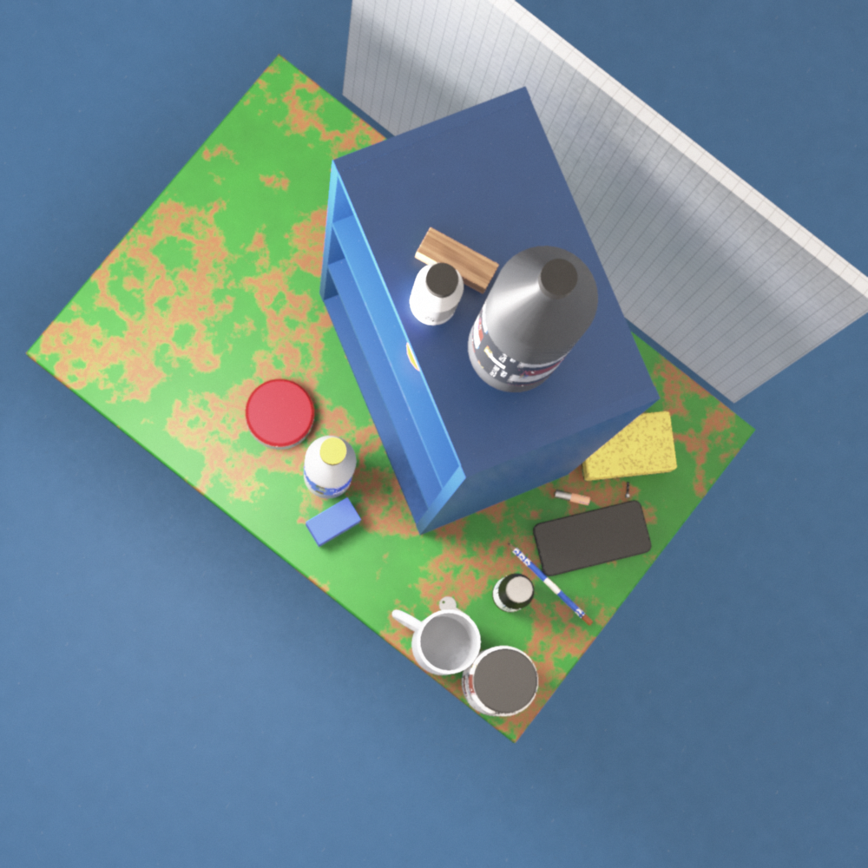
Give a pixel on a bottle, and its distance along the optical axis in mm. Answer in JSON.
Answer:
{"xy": [532, 318], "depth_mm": 1659}

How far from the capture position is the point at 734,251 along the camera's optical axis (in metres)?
2.62

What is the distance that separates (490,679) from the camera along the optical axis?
7.777 feet

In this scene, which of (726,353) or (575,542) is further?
(726,353)

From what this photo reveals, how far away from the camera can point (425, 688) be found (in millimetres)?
3108

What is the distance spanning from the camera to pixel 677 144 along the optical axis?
2.45 m

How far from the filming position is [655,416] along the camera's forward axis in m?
2.52

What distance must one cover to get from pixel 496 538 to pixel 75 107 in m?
1.13

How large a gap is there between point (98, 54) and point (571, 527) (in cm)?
121.9

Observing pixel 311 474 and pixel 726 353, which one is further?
pixel 726 353

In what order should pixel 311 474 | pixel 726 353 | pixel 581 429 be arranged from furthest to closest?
1. pixel 726 353
2. pixel 311 474
3. pixel 581 429

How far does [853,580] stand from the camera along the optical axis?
10.443 feet

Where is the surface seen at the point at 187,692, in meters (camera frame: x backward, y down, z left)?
(-3.080, 0.394, 0.375)

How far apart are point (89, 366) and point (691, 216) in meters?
0.79

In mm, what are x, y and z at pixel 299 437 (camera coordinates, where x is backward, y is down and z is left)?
(-2483, 4, 165)

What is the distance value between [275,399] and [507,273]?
850 mm

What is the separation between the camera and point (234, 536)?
10.228 feet

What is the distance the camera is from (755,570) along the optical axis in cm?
317.3
